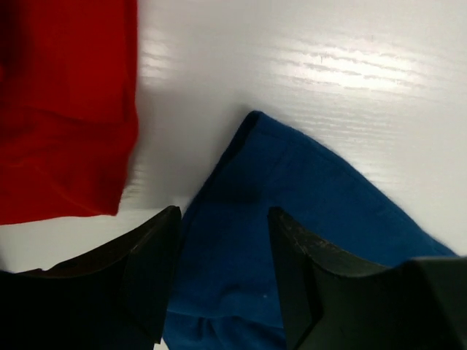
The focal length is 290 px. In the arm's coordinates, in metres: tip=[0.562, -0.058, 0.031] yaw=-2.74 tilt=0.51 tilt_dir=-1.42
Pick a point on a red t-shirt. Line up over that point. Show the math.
Red t-shirt: pixel (65, 109)
Spot straight below the gripper: (222, 203)
Error right in the picture ≈ -0.062 m
Error up in the picture ≈ 0.056 m
Picture right, in the arm's axes = (cos(yaw), sin(yaw)) = (cos(-2.74), sin(-2.74)) = (-0.920, -0.391)
Picture up, in the arm's axes = (-sin(yaw), cos(yaw)) = (0.391, -0.920)
Move = error right * picture right + error up * picture up = -0.062 * (-0.920, -0.391) + 0.056 * (0.391, -0.920) = (0.079, -0.027) m
Target = tip + move = (0.562, -0.058) + (0.079, -0.027) = (0.641, -0.085) m
Length of the move = sqrt(0.079^2 + (-0.027)^2) = 0.083 m
Already lined up (within 0.02 m)? 0.083 >= 0.02, so no
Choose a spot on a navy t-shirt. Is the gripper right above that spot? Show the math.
Navy t-shirt: pixel (292, 182)
Spot straight below the gripper: (222, 203)
Error right in the picture ≈ 0.037 m
Error up in the picture ≈ 0.011 m
Picture right, in the arm's axes = (cos(yaw), sin(yaw)) = (cos(-2.74), sin(-2.74)) = (-0.920, -0.391)
Picture up, in the arm's axes = (-sin(yaw), cos(yaw)) = (0.391, -0.920)
Move = error right * picture right + error up * picture up = 0.037 * (-0.920, -0.391) + 0.011 * (0.391, -0.920) = (-0.030, -0.025) m
Target = tip + move = (0.562, -0.058) + (-0.030, -0.025) = (0.532, -0.083) m
Length of the move = sqrt((-0.030)^2 + (-0.025)^2) = 0.039 m
Lined up (within 0.02 m)? 0.039 >= 0.02, so no
